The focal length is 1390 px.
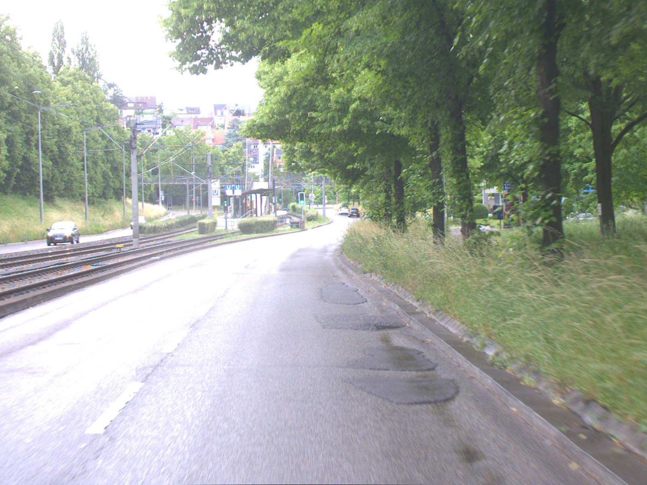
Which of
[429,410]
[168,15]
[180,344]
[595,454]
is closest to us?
[595,454]

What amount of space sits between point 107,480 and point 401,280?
69.8 feet

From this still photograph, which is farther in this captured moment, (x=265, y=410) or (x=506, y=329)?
(x=506, y=329)

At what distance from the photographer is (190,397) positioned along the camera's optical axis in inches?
466

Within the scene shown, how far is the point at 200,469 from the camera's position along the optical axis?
27.9 feet

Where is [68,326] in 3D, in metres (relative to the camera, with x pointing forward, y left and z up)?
(19.71, 3.64, -1.19)

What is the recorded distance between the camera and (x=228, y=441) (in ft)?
31.4

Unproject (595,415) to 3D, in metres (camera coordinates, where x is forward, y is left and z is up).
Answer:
(9.90, -1.94, -1.22)

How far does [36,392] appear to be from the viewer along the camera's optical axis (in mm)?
12213

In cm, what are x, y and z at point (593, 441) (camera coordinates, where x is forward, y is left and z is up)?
(897, -174, -127)

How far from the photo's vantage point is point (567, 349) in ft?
36.1

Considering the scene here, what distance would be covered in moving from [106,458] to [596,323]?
176 inches

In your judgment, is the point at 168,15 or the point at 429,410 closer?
the point at 429,410

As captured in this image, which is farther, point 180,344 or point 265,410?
point 180,344

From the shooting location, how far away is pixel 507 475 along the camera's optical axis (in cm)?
858

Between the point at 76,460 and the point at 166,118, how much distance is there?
64.8 metres

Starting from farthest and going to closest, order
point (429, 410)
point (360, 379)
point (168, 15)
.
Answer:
1. point (168, 15)
2. point (360, 379)
3. point (429, 410)

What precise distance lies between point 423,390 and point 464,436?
2.60 metres

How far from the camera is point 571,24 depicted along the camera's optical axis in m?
17.2

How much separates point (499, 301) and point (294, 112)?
2539 cm

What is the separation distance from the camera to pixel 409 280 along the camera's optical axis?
28024 mm

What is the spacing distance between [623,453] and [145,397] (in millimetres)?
4686

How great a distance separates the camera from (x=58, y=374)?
13670mm
